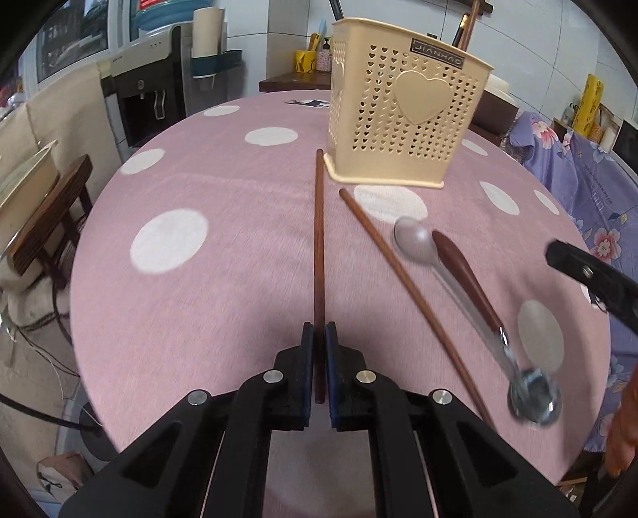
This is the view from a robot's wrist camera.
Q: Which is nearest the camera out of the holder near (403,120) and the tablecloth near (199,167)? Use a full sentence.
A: Of the holder near (403,120) and the tablecloth near (199,167), the camera is closer to the holder.
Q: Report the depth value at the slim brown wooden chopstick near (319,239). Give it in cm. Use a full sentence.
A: Seen from the camera, the slim brown wooden chopstick near (319,239) lies at a depth of 17.1 centimeters.
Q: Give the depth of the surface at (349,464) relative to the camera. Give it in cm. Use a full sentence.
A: From the viewpoint of this photo, the surface at (349,464) is 8.8 centimeters away.
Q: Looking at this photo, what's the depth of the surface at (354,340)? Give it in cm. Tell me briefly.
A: The surface at (354,340) is at a depth of 13.0 centimeters.
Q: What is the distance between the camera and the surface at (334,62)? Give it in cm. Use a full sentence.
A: From the viewpoint of this photo, the surface at (334,62) is 16.1 centimeters away.
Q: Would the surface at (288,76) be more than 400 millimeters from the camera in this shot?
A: Yep.
